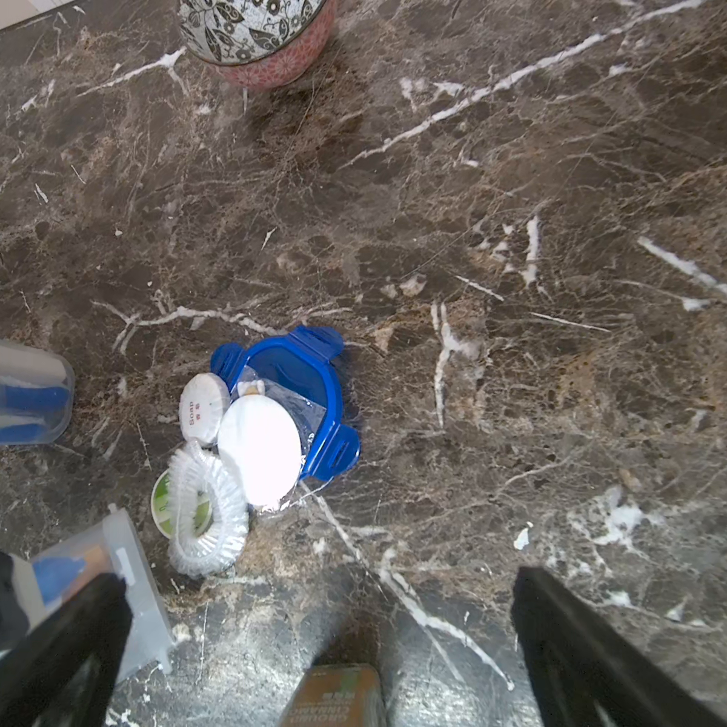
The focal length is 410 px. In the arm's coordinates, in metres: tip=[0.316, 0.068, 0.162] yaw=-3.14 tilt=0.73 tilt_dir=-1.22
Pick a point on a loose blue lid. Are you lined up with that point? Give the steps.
Loose blue lid: at (309, 372)
Going straight down, the gripper lands at: (397, 513)
Gap right in the image ≈ -0.046 m
Gap up in the image ≈ 0.076 m
Image right, in the arm's axes = (cos(yaw), sin(yaw)) = (cos(-3.14), sin(-3.14)) = (-1.000, -0.002)
Image up, in the arm's axes = (-sin(yaw), cos(yaw)) = (0.002, -1.000)
Move = gap right * image right + gap up * image up = -0.046 * (-1.000, -0.002) + 0.076 * (0.002, -1.000) = (0.046, -0.076) m
New position = tip + move = (0.316, 0.068) + (0.046, -0.076) = (0.362, -0.008) m
Length of the move = sqrt(0.046^2 + (-0.076)^2) = 0.089 m
Lined up (within 0.02 m)? 0.089 >= 0.02, so no
